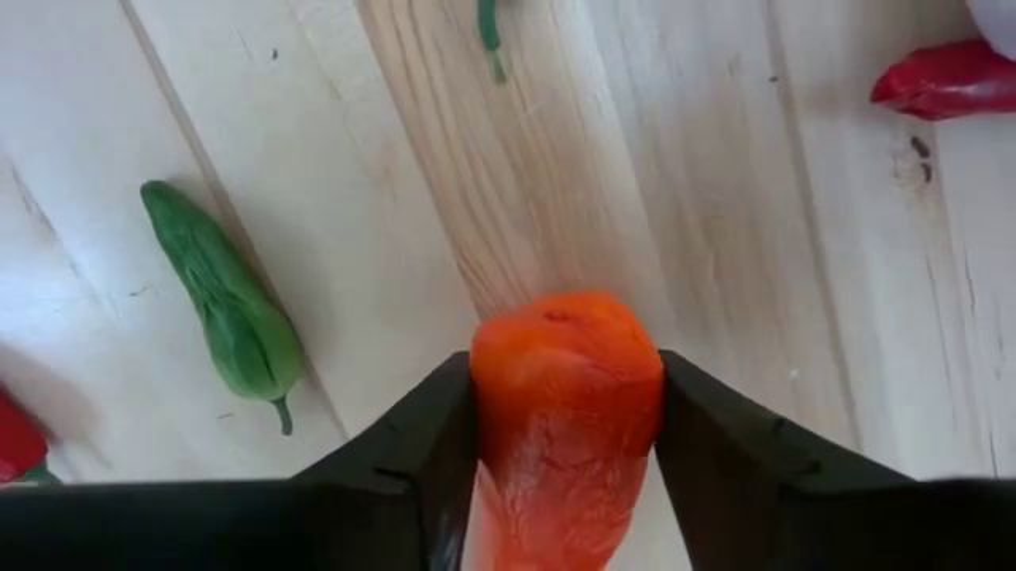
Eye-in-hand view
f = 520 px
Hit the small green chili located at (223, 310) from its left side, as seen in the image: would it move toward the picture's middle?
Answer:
Yes.
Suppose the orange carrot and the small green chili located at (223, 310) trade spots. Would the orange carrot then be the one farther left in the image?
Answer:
Yes.
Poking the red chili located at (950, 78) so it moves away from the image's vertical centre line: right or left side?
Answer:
Left.
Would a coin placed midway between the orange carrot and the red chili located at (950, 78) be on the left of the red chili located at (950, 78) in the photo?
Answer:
Yes.
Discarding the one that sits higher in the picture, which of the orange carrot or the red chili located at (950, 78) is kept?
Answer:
The orange carrot.
